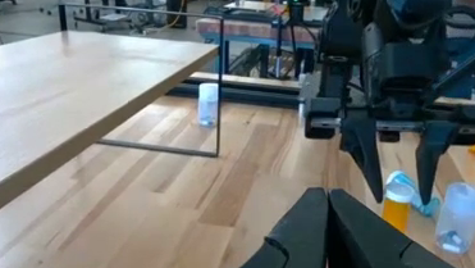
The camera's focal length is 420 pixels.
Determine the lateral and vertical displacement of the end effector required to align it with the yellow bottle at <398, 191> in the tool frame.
10.2 cm to the right, then 15.5 cm down

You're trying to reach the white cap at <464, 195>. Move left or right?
right

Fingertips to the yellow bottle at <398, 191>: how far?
36.0 cm

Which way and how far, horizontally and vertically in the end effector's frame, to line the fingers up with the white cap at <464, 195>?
14.3 cm to the right, then 12.3 cm down

